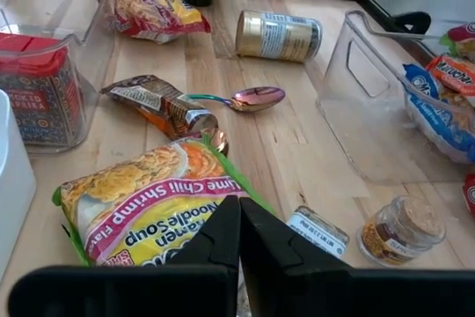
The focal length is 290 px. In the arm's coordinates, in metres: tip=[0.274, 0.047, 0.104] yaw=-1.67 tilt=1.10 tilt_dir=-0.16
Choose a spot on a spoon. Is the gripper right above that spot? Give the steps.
Spoon: at (254, 99)
Where the gripper would land: (206, 302)
Offset right in the image ≈ 0.048 m
Offset up in the image ≈ 0.211 m
Image right, in the arm's axes = (cos(yaw), sin(yaw)) = (cos(-1.67), sin(-1.67)) = (-0.099, -0.995)
Image up, in the arm's axes = (-sin(yaw), cos(yaw)) = (0.995, -0.099)
Move = offset right × image right + offset up × image up = 0.048 × (-0.099, -0.995) + 0.211 × (0.995, -0.099) = (0.205, -0.069) m
Goal = tip + move = (0.274, 0.047) + (0.205, -0.069) = (0.479, -0.022) m
Length of the move = √(0.205² + (-0.069)²) = 0.216 m
Lined up (within 0.02 m)? 0.216 ≥ 0.02, so no
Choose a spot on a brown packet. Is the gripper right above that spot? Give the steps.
Brown packet: at (180, 117)
Where the gripper would land: (206, 302)
Offset right in the image ≈ -0.031 m
Offset up in the image ≈ 0.154 m
Image right, in the arm's axes = (cos(yaw), sin(yaw)) = (cos(-1.67), sin(-1.67)) = (-0.099, -0.995)
Image up, in the arm's axes = (-sin(yaw), cos(yaw)) = (0.995, -0.099)
Move = offset right × image right + offset up × image up = -0.031 × (-0.099, -0.995) + 0.154 × (0.995, -0.099) = (0.156, 0.016) m
Goal = tip + move = (0.274, 0.047) + (0.156, 0.016) = (0.430, 0.063) m
Length of the move = √(0.156² + 0.016²) = 0.157 m
Lined up (within 0.02 m)? 0.157 ≥ 0.02, so no
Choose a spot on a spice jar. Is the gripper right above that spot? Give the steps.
Spice jar: at (401, 232)
Where the gripper would land: (206, 302)
Offset right in the image ≈ 0.137 m
Offset up in the image ≈ 0.041 m
Image right, in the arm's axes = (cos(yaw), sin(yaw)) = (cos(-1.67), sin(-1.67)) = (-0.099, -0.995)
Image up, in the arm's axes = (-sin(yaw), cos(yaw)) = (0.995, -0.099)
Move = offset right × image right + offset up × image up = 0.137 × (-0.099, -0.995) + 0.041 × (0.995, -0.099) = (0.027, -0.140) m
Goal = tip + move = (0.274, 0.047) + (0.027, -0.140) = (0.301, -0.093) m
Length of the move = √(0.027² + (-0.140)²) = 0.143 m
Lined up (within 0.02 m)? 0.143 ≥ 0.02, so no
